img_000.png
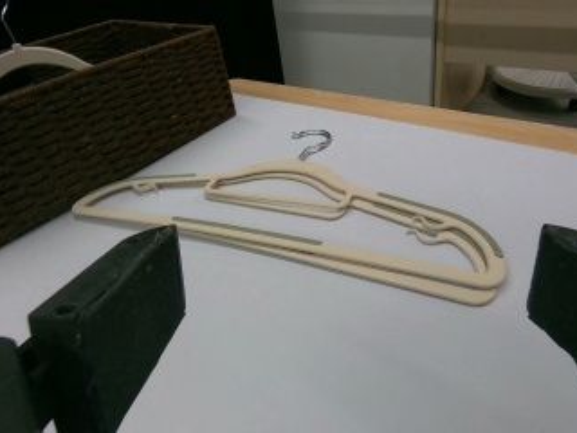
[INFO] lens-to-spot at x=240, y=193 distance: 40.1 cm
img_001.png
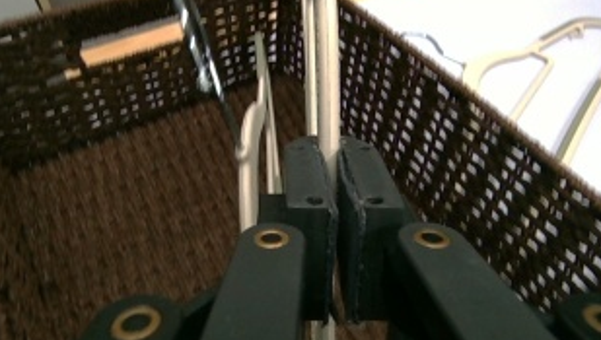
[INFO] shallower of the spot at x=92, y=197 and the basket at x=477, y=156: the basket at x=477, y=156
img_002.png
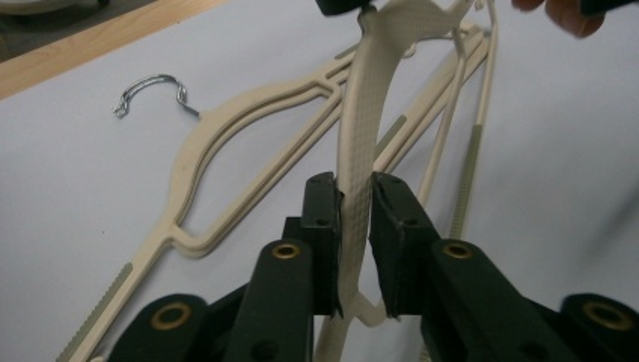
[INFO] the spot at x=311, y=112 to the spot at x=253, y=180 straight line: 7.2 cm
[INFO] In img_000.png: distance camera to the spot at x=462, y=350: 22.7 cm
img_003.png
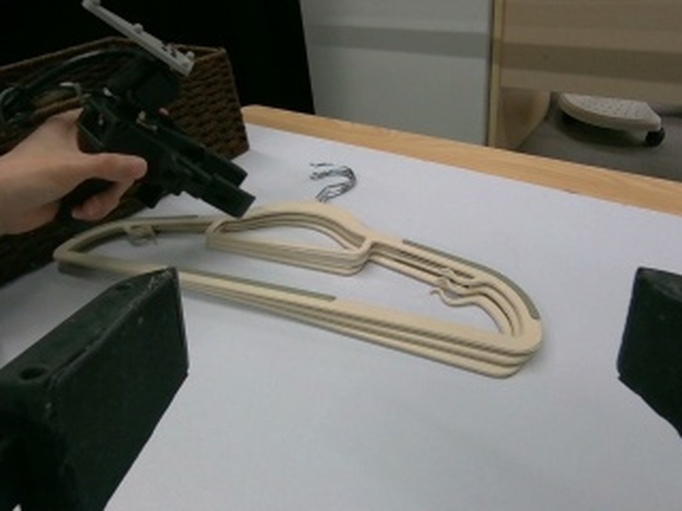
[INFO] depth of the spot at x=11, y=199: 32.8 cm
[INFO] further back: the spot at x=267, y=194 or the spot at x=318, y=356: the spot at x=267, y=194
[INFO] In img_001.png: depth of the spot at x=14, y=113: 29.2 cm
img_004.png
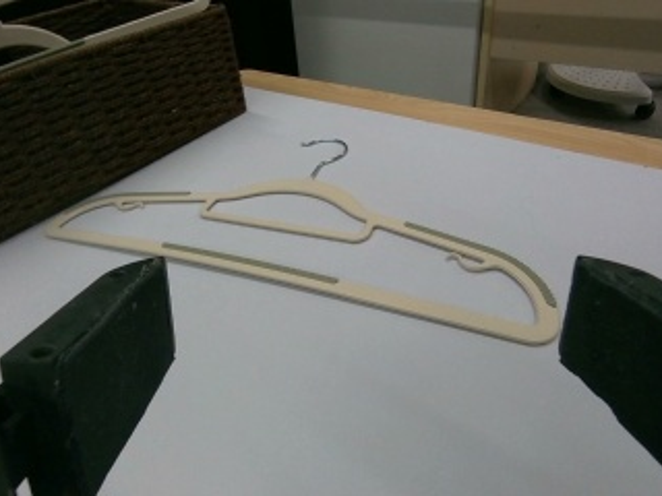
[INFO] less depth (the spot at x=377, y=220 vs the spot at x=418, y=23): the spot at x=377, y=220
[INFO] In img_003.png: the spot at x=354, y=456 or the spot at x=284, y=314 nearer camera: the spot at x=354, y=456
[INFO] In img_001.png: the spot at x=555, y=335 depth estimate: 6.3 cm
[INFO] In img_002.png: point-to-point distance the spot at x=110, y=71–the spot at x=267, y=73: 13.7 cm
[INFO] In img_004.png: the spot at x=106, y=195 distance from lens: 43.4 cm
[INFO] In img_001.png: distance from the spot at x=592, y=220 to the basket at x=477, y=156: 6.7 cm
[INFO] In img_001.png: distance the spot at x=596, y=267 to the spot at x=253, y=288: 21.7 cm
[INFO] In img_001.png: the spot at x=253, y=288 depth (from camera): 6.2 cm
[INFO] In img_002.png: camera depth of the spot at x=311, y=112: 24.4 cm
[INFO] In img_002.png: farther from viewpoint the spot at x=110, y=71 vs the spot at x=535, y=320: the spot at x=110, y=71
